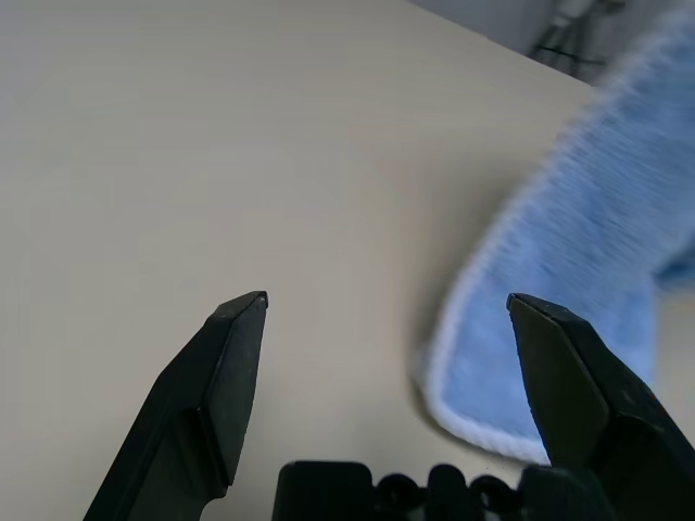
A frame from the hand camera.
Check whether the distance from the camera to the surface at (x=78, y=468) is below 30cm. Answer in JSON.
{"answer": true}
Depth of the surface at (x=242, y=206) from the viewer? Report lengths in centimeters. Answer in JSON.
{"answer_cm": 28.0}
the depth at the surface at (x=553, y=372)? Report lengths in centimeters. Answer in JSON.
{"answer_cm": 9.3}
I'm trying to tell which is farther from the camera, the surface at (x=28, y=391) or the surface at (x=644, y=341). Answer in JSON.
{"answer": "surface at (x=644, y=341)"}
